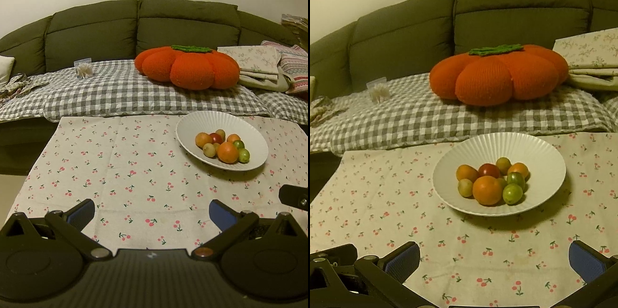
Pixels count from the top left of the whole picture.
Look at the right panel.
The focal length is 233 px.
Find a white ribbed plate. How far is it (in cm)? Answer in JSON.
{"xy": [535, 159], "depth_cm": 40.0}
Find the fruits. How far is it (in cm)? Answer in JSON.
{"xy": [492, 182], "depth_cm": 31.8}
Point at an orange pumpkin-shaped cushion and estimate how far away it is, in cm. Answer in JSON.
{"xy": [498, 71], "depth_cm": 45.6}
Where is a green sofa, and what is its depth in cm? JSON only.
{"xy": [519, 9], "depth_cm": 75.1}
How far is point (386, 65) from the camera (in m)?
0.90
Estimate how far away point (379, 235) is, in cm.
33.5
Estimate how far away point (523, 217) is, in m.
0.33
